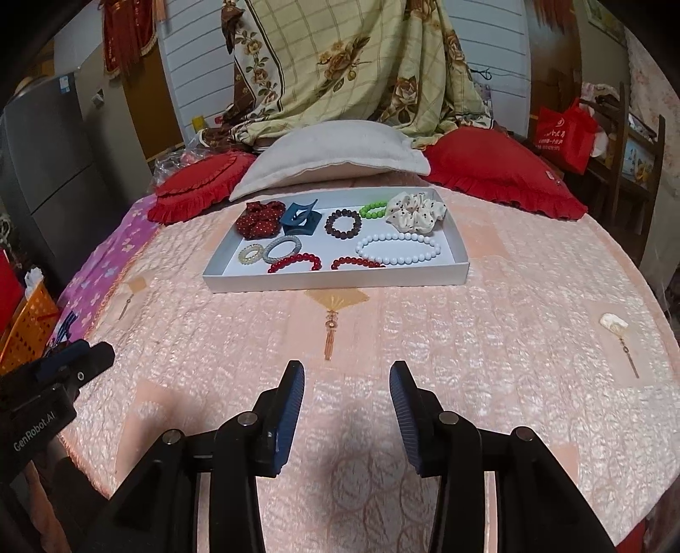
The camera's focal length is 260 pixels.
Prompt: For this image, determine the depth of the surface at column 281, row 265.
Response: 34.6 centimeters

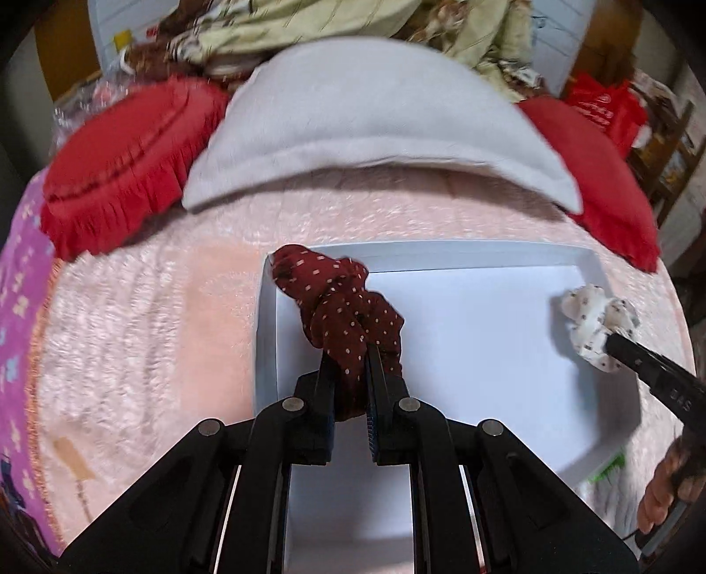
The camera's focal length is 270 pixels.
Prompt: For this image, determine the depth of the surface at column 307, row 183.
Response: 25.1 centimeters

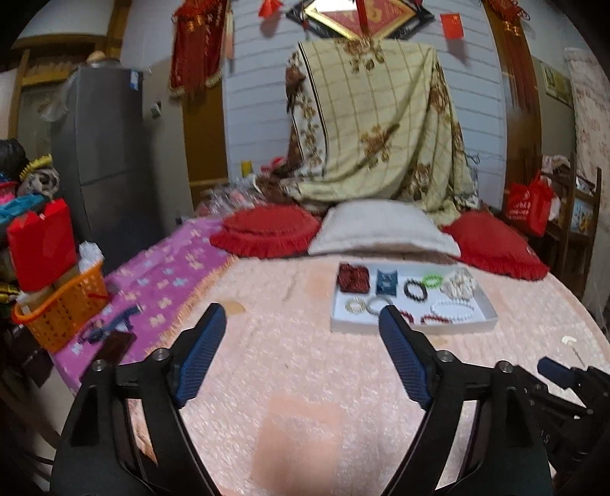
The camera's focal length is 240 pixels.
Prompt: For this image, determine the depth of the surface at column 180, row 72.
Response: 110.3 centimeters

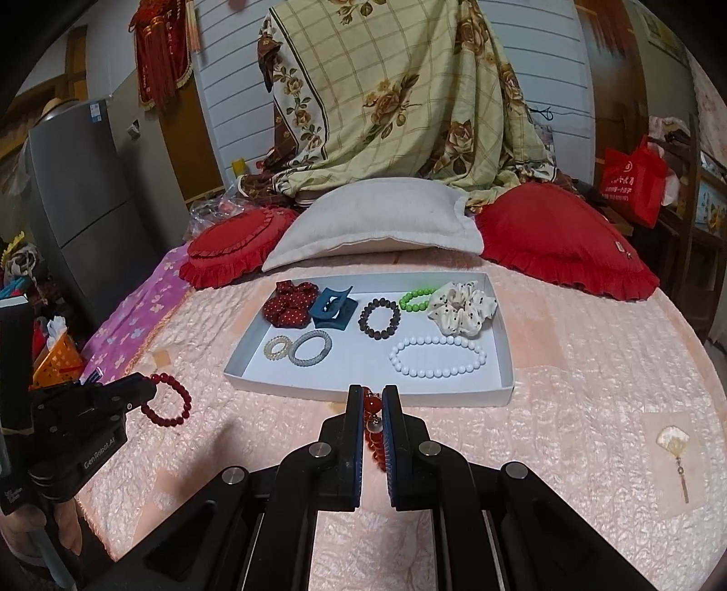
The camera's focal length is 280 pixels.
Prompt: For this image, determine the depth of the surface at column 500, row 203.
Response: 52.4 centimeters

